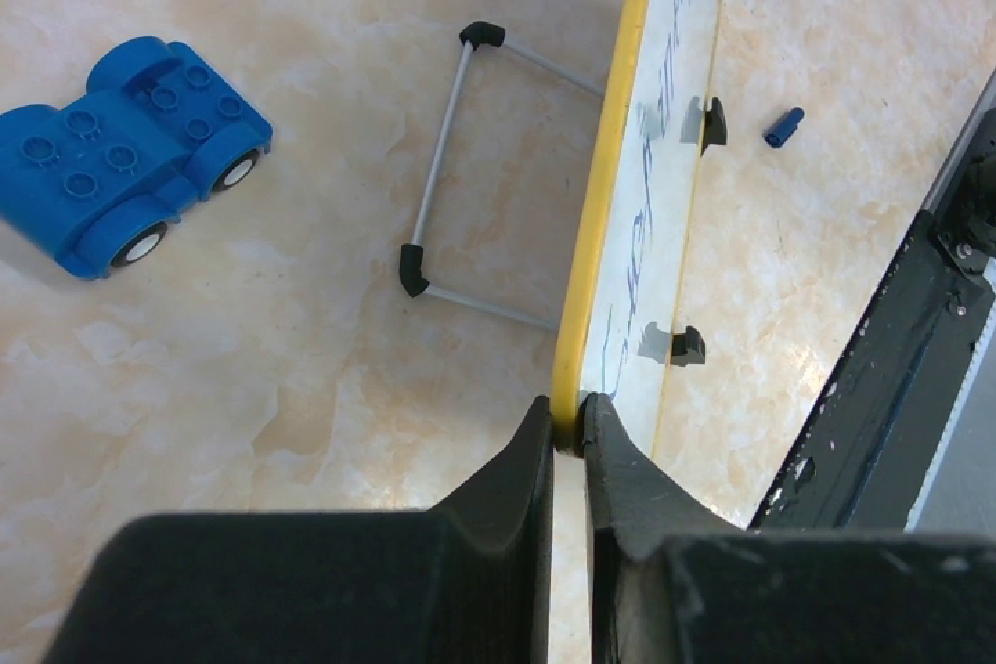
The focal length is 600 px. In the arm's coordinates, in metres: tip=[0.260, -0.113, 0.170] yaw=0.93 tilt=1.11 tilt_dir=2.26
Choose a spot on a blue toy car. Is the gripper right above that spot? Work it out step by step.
Blue toy car: pixel (94, 169)
Going straight down, the gripper lands at: (429, 426)
Gap right in the picture ≈ -0.133 m
Gap up in the picture ≈ 0.087 m
Picture right, in the arm's axes = (cos(yaw), sin(yaw)) = (cos(0.93), sin(0.93)) = (0.598, 0.802)
Picture up, in the arm's axes = (-sin(yaw), cos(yaw)) = (-0.802, 0.598)
Move = gap right × picture right + gap up × picture up = -0.133 × (0.598, 0.802) + 0.087 × (-0.802, 0.598) = (-0.149, -0.055) m
Goal = tip + move = (0.260, -0.113) + (-0.149, -0.055) = (0.111, -0.168) m
Distance to move = √((-0.149)² + (-0.055)²) = 0.159 m
Lined up (within 0.02 m)? 0.159 ≥ 0.02, so no
